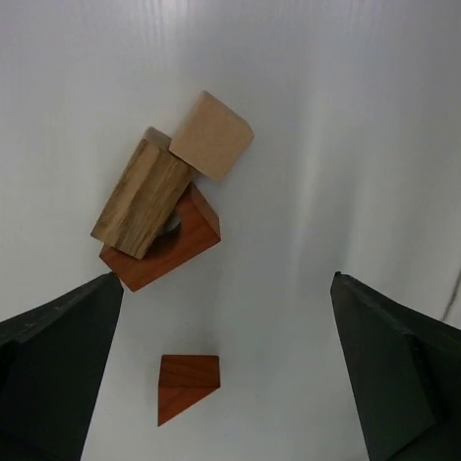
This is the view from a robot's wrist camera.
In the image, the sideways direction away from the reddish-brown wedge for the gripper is right.
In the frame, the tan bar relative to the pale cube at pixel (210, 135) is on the left.
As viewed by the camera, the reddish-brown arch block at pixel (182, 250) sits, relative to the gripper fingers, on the left.
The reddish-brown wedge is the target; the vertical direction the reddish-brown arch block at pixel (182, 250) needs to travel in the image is down.
